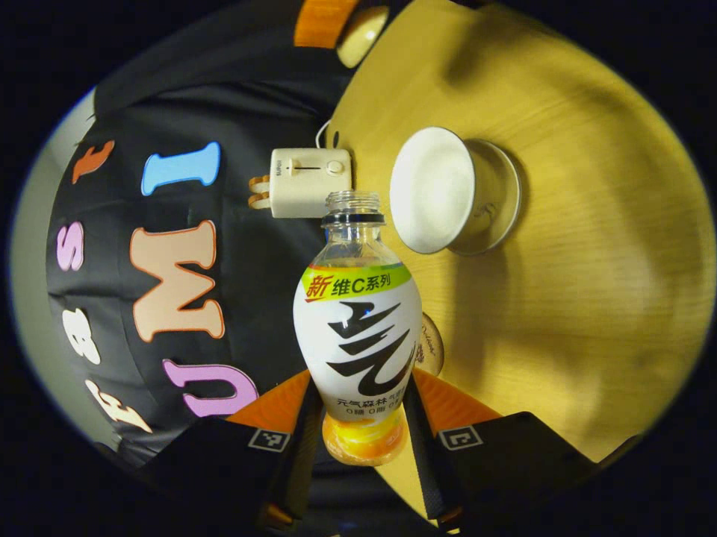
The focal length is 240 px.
The toaster at (306,181): more than 70 cm from the lens or not? Reply YES or NO. -> NO
Quick check: how far is the toaster at (306,181) from point (405,217) (cm)? Number only. -> 31.2
depth from camera for point (543,327)
(Unit: cm) Number only. -> 10.5
From where this photo was taken, how far away is point (402,251) (cm)? Number only. -> 27.6
how far away is point (361,335) from the camera in this shot
(Unit: cm) Number only. -> 8.5
Which is closer to the camera if you compare point (508,389) and point (214,214)? -> point (508,389)
